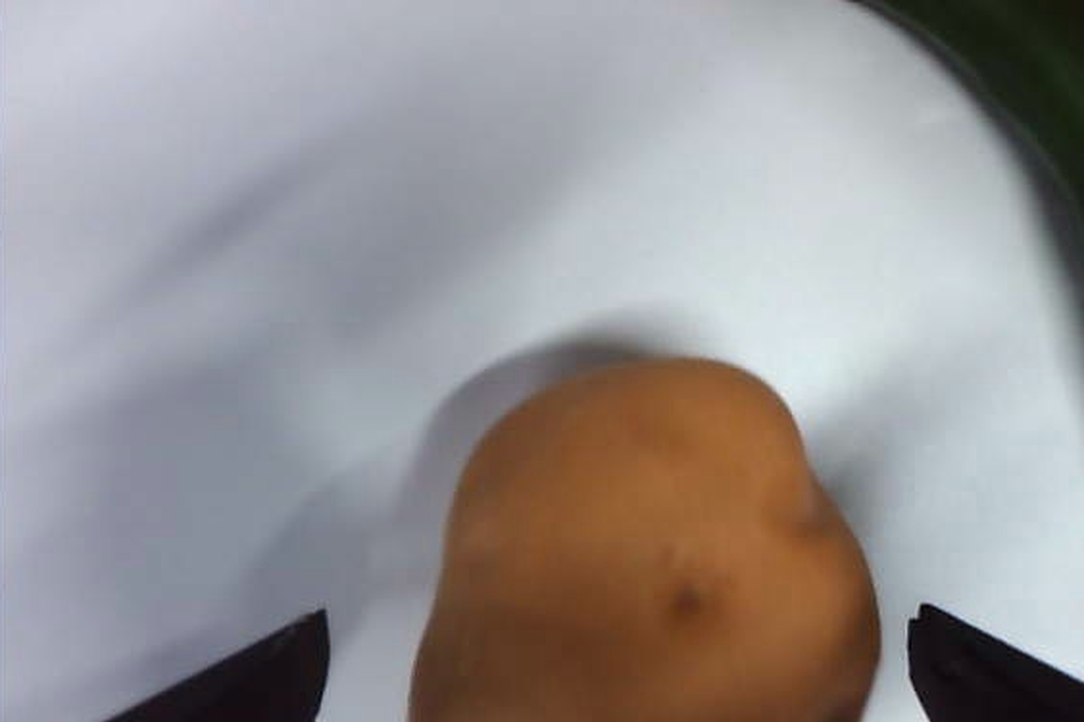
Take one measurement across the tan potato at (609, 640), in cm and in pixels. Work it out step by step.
Actual span ≈ 6.0 cm
Edges: (423, 640), (877, 640)
Span in the image = 877 - 423 = 454 px
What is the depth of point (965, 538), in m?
0.171
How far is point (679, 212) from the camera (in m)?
0.165
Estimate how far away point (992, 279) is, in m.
0.167
